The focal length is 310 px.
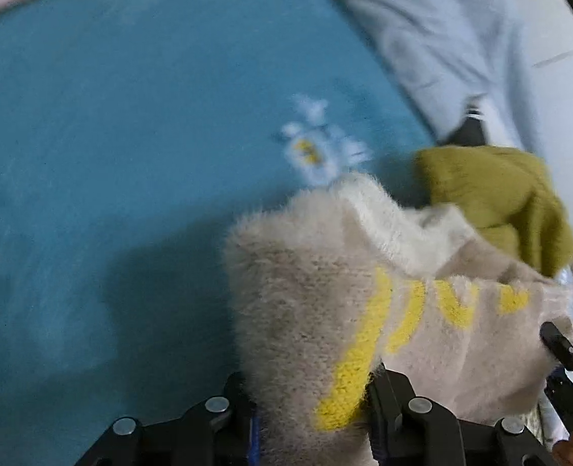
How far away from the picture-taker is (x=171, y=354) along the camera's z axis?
15.1cm

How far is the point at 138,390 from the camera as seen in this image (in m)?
0.135

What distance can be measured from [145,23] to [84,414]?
0.865ft

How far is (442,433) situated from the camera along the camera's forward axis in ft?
0.180

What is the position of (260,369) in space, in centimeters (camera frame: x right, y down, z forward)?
(-0.8, 4.0, 8.7)

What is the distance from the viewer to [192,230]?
0.178 meters

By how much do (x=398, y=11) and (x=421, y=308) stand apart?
42.2 cm

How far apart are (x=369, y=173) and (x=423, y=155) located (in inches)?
2.48

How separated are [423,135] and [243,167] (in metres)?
0.291

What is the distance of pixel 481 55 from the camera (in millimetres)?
444

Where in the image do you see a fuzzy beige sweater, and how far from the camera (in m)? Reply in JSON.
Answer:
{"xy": [338, 290], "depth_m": 0.090}

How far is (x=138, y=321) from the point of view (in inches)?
5.76

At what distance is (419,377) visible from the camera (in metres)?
0.124

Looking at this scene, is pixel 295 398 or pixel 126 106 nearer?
pixel 295 398

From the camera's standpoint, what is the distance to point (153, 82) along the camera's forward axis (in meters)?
0.184

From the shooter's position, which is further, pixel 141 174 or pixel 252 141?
pixel 252 141

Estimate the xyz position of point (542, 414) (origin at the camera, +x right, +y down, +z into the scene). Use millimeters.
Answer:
(656, 456, 496)

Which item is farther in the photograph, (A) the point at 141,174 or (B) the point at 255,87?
(B) the point at 255,87

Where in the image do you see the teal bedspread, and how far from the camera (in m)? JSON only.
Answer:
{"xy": [79, 148], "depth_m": 0.147}
